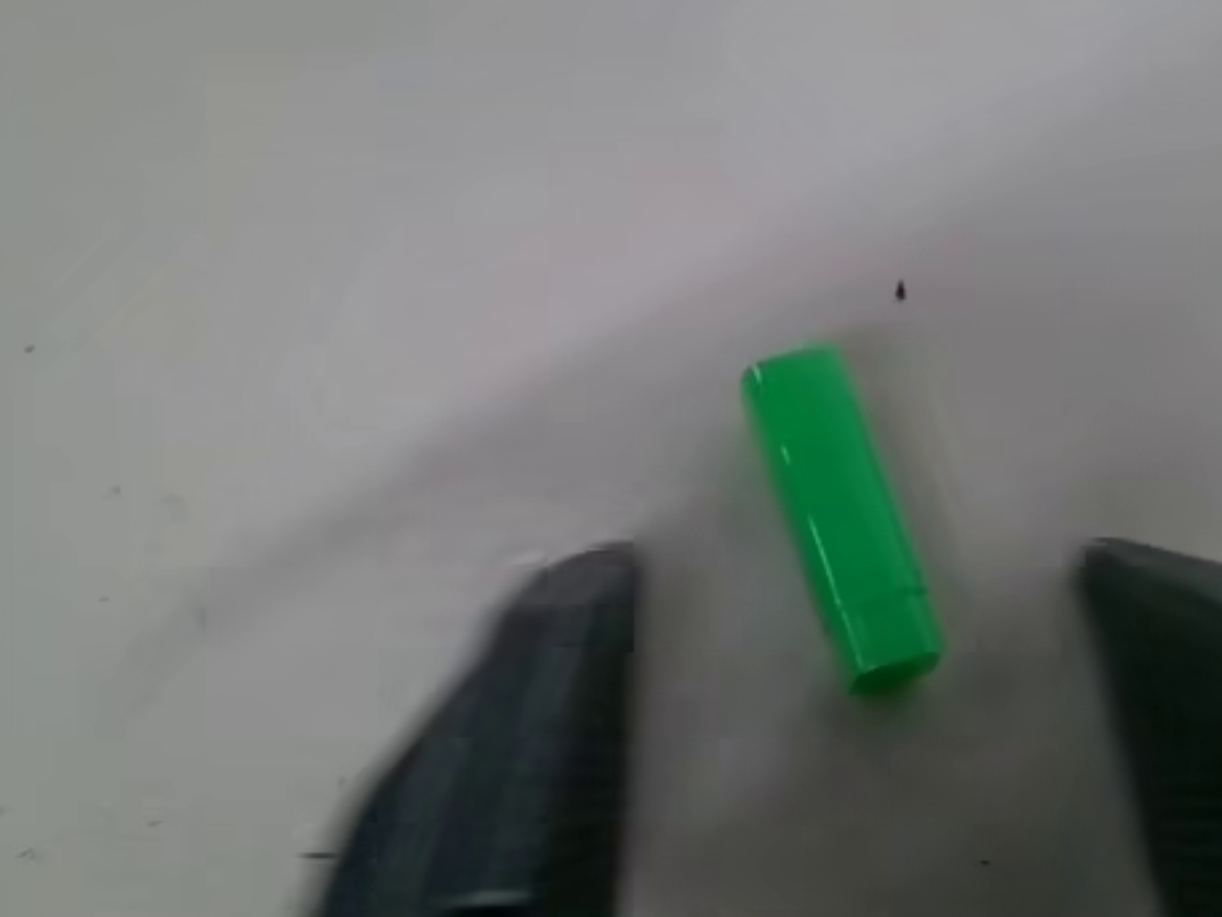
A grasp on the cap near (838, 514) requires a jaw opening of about 1.0 centimetres.
